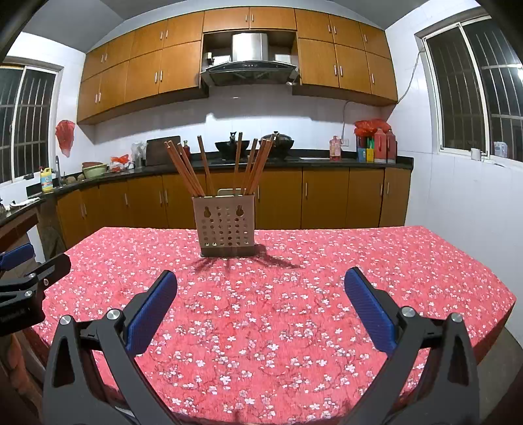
[request] Is the perforated beige utensil holder at column 224, row 219 too wide to fit in the gripper, which opens to 7 cm?
Options: Yes | No
[reply] Yes
[request] Hey, how would you shift the chopstick at column 196, row 185 so it ends up where the perforated beige utensil holder at column 224, row 219 is? Use the camera's left/right, up/down and forward/back.
Options: 5 cm to the left, 7 cm up, 4 cm forward | 5 cm to the left, 7 cm down, 4 cm forward | 5 cm to the right, 7 cm up, 4 cm forward | 5 cm to the right, 7 cm down, 4 cm forward
[reply] 5 cm to the right, 7 cm down, 4 cm forward
